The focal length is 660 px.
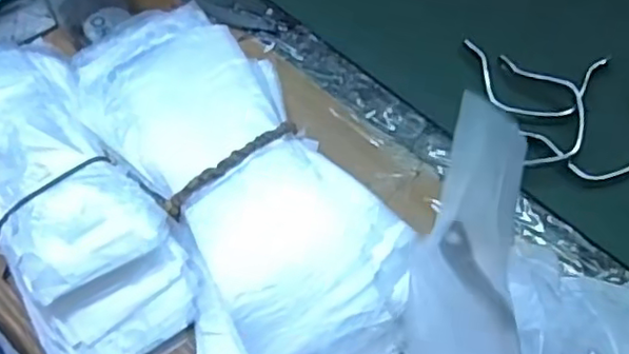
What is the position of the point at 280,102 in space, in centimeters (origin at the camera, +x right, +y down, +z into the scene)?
(-2.9, -6.5, 58.4)

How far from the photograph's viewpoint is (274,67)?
1.991 ft

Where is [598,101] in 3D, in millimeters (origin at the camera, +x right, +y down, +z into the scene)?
(247, -66, 559)

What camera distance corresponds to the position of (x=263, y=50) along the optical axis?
620 mm

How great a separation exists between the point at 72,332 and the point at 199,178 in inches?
5.71

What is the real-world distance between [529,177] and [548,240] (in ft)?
0.187

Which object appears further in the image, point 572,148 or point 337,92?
point 337,92

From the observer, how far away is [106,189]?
53.3 centimetres

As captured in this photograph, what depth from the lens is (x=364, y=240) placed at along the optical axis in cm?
48.2

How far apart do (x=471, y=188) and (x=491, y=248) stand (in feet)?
0.110

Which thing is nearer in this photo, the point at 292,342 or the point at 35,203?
the point at 292,342

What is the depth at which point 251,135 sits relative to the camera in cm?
52.0

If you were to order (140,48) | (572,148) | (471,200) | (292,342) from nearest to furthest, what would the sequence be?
(471,200), (292,342), (572,148), (140,48)

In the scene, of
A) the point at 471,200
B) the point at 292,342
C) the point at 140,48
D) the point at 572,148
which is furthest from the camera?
the point at 140,48

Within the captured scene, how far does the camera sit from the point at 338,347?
18.32 inches

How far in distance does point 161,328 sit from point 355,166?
0.660 feet

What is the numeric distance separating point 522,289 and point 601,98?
0.237 meters

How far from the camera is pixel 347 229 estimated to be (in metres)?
0.485

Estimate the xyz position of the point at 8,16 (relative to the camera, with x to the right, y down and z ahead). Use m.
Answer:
(-0.287, -0.151, 0.654)

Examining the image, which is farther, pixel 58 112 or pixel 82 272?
pixel 58 112

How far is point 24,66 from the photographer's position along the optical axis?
579mm

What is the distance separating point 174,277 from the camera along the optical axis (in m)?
0.511

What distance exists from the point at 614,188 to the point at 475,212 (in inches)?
10.58
